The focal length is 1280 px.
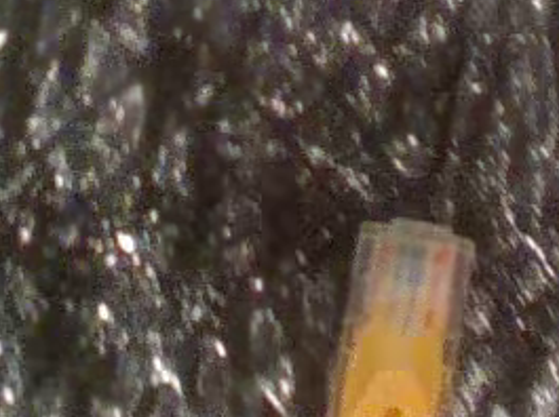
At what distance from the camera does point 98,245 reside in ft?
0.582

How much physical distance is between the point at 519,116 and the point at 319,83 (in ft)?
0.093

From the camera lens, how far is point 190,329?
0.183m

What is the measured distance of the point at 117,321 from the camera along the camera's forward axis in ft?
0.595

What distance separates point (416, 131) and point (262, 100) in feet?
0.071

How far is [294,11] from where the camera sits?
6.68 inches

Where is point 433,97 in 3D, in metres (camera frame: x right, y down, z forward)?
(0.021, -0.015, 0.175)

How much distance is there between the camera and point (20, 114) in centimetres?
17.0

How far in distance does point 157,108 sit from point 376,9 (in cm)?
3.2

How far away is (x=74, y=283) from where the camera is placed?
17.9cm

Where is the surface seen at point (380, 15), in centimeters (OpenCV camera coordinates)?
(1.3, -2.5, 17.1)

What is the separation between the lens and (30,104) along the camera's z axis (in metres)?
0.170

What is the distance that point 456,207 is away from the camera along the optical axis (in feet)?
0.591

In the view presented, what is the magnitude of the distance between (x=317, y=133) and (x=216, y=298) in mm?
27

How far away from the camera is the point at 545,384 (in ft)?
0.626

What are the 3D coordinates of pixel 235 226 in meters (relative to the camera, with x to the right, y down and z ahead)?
(-0.006, 0.002, 0.178)

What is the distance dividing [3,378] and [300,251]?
45 millimetres
